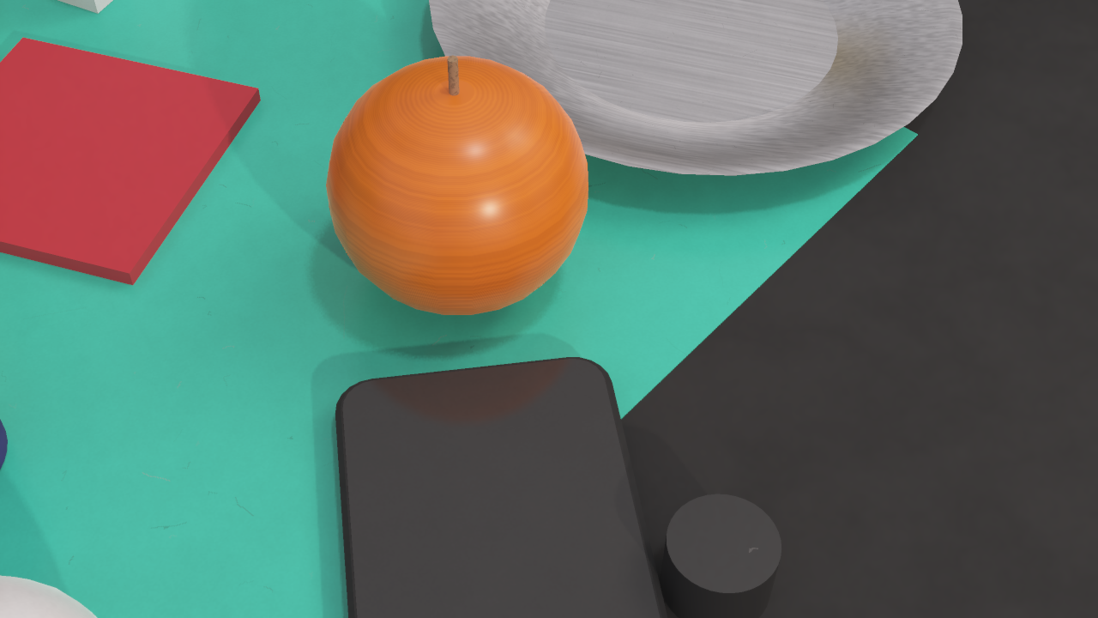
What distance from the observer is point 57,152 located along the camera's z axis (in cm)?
40.1

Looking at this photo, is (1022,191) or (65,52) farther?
(65,52)

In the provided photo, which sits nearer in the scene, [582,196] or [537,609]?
[537,609]

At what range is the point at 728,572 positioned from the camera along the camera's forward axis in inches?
11.69

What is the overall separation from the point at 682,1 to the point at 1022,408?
0.182 m

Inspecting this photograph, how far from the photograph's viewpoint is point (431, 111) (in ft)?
1.080

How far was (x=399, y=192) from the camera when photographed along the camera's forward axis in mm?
325

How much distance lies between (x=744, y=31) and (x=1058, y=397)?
161mm

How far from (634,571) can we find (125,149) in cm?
20.1

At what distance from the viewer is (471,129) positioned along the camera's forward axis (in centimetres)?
32.7

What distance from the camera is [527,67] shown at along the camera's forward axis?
42.2 cm

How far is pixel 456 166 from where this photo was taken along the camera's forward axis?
323 mm

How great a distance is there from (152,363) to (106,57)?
0.125 meters

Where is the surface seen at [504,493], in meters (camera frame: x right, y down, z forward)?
(-0.010, 0.043, 0.321)

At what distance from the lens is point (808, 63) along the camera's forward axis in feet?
1.427

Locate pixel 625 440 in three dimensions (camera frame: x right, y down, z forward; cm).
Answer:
(1.9, 3.2, 33.3)

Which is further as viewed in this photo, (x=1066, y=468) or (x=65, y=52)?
(x=65, y=52)
